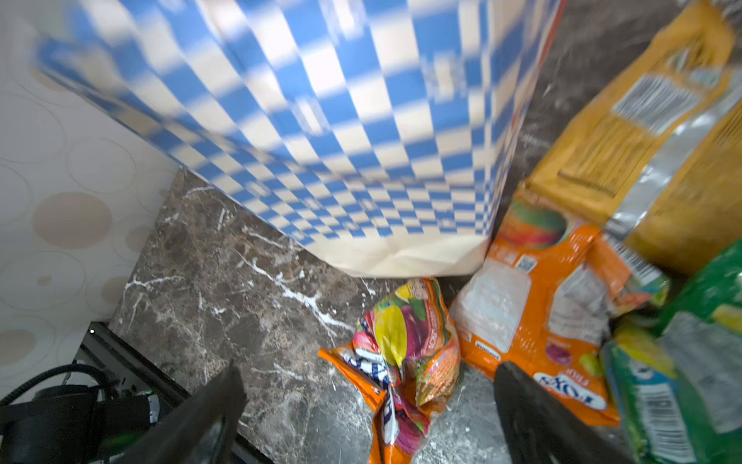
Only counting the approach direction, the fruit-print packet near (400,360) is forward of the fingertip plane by 7.8 cm.
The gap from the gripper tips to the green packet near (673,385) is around 18.6 cm.
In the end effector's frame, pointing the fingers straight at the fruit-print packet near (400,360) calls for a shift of 2.3 cm to the right and 8.8 cm down.
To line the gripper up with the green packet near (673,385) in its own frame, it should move 17.4 cm to the right and 5.3 cm down.
